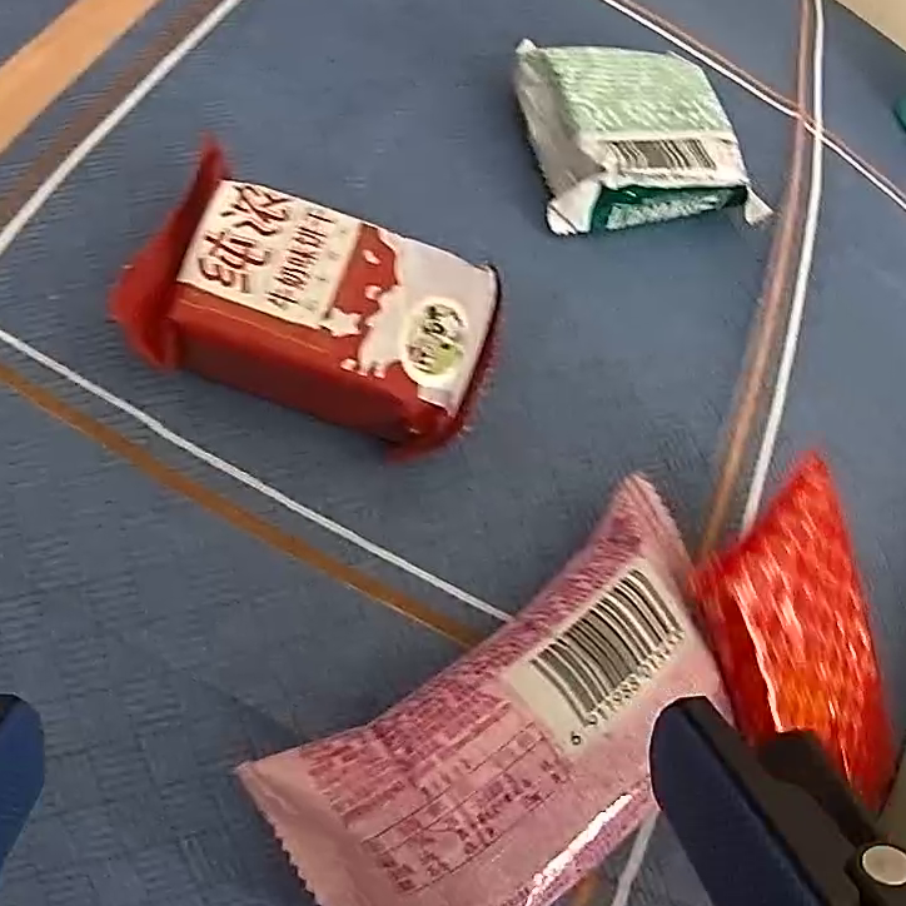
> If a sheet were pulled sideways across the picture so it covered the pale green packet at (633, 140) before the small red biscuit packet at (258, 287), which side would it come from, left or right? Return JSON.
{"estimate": "right"}
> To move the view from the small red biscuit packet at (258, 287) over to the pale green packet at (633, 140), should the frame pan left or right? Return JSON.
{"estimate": "right"}
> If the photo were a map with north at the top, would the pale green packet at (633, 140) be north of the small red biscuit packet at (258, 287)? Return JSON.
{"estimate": "yes"}
